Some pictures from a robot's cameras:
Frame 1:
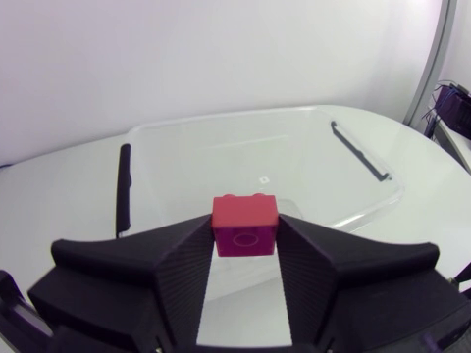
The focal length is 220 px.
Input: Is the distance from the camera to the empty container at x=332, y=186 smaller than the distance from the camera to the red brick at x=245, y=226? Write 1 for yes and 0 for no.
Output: 0
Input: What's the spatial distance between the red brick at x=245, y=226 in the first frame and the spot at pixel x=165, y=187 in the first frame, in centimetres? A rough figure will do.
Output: 22
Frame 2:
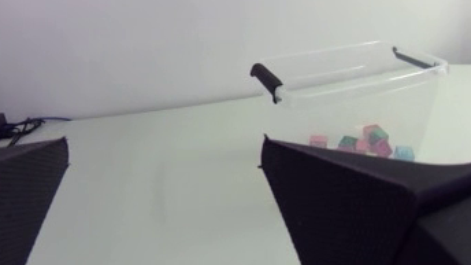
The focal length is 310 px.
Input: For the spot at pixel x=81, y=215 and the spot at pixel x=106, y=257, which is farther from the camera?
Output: spot at pixel x=81, y=215
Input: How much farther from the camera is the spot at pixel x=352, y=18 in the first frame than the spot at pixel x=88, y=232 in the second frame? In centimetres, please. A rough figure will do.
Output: 13
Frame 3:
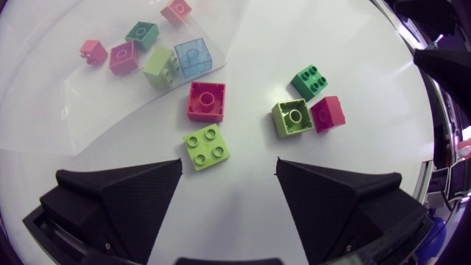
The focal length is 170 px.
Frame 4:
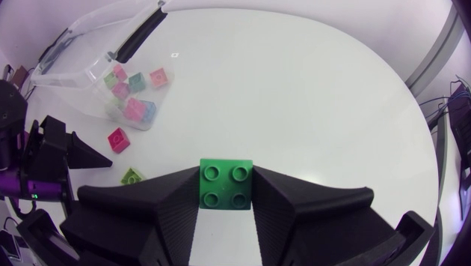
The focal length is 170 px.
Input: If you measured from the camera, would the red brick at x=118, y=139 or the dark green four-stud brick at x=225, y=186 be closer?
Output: dark green four-stud brick
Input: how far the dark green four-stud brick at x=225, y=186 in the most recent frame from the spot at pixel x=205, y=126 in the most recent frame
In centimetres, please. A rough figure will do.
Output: 19
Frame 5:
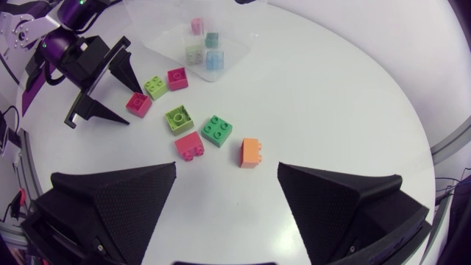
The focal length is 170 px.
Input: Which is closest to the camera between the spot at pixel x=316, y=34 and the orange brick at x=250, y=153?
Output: orange brick at x=250, y=153
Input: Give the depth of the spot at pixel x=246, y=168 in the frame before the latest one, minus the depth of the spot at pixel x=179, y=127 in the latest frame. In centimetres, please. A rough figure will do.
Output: -13
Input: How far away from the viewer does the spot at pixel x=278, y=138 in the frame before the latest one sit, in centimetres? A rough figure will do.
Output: 27
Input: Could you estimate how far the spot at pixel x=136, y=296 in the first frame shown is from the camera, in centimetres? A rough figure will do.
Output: 4
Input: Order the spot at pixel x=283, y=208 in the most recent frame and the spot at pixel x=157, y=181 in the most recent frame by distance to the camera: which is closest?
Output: spot at pixel x=157, y=181 in the most recent frame
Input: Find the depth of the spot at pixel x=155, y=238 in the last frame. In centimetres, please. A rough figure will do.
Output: 17
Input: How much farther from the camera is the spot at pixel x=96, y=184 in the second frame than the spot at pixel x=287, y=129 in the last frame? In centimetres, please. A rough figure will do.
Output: 26
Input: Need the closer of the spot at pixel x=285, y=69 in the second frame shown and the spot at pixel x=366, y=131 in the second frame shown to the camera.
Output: spot at pixel x=366, y=131 in the second frame shown
